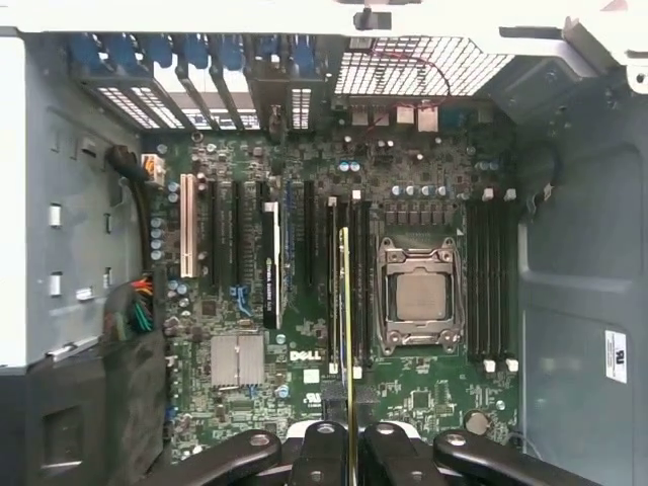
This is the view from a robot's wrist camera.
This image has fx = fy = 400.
Depth comparison between the spot at (22, 205) and the square heatsink @ (239, 358): which is farther?
The square heatsink @ (239, 358).

Measured from the camera, is the spot at (584, 41) farther than the socket @ (419, 296)?
No.

How far from the camera would you say the spot at (163, 185) is? Round it.
Approximately 34 cm.

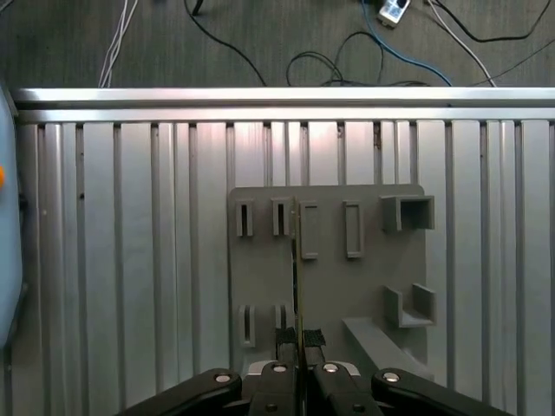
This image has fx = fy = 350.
Depth comparison between the spot at (20, 15) and the spot at (24, 152): which is farther?
The spot at (20, 15).

Measured from the camera, is the holder plate @ (364, 276) farther than the spot at (330, 33)?
No.

How far from the camera would you say the spot at (537, 68) is? Round it.
Approximately 125 cm.

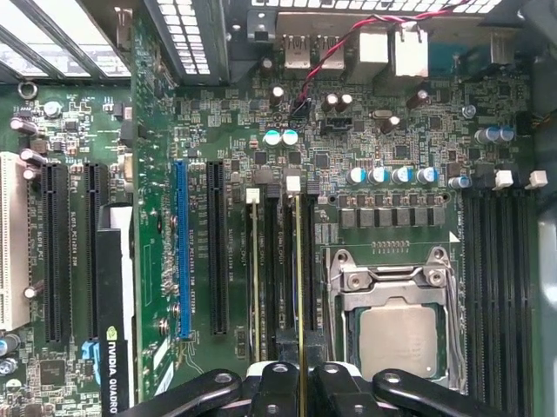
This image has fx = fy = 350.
Depth comparison between the spot at (178, 141) and the spot at (118, 379): which is farther?
The spot at (178, 141).

How far from the camera would you say the motherboard @ (348, 155) is? Round it.
Approximately 19 cm.

